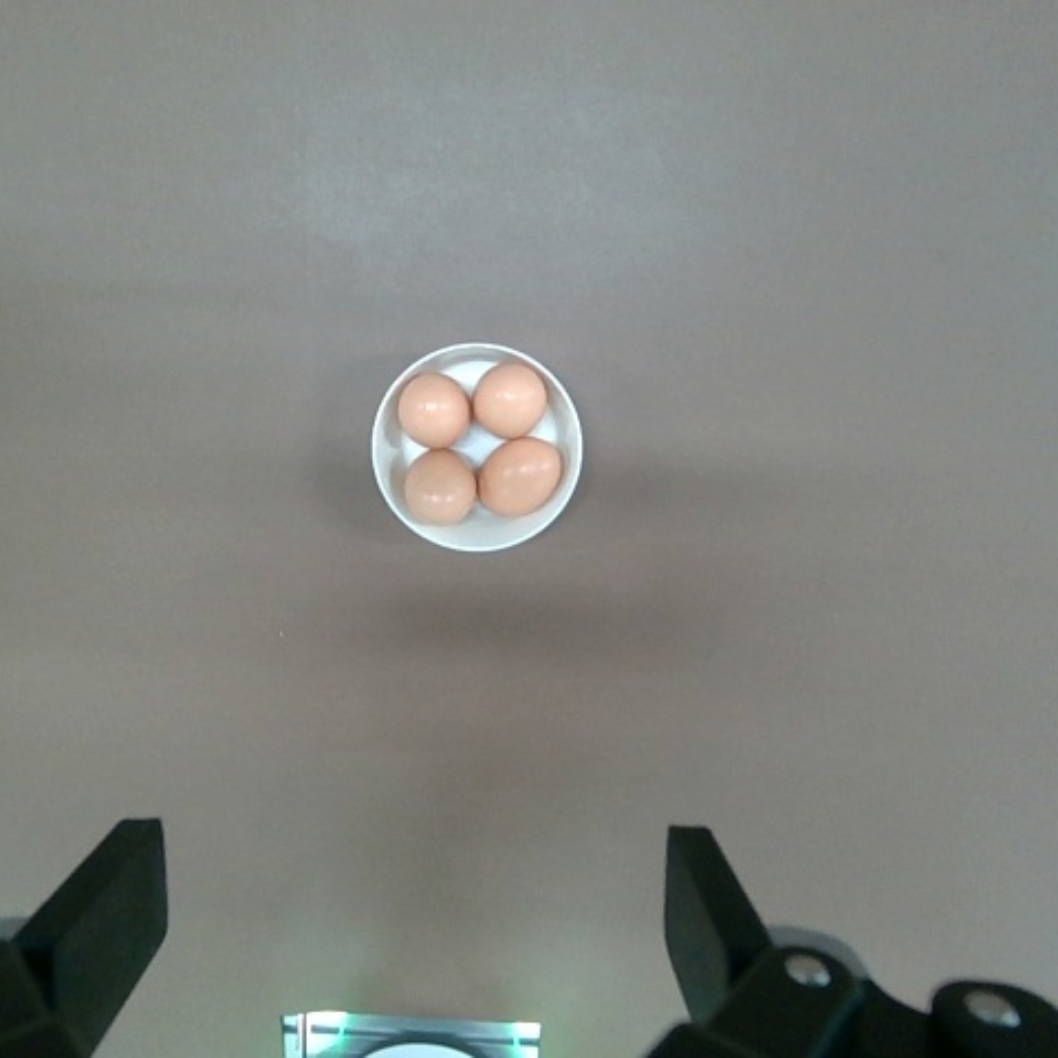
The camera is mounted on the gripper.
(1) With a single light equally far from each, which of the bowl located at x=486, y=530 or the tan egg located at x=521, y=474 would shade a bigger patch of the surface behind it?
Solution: the bowl
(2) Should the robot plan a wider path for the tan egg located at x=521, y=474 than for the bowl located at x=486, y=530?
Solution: no
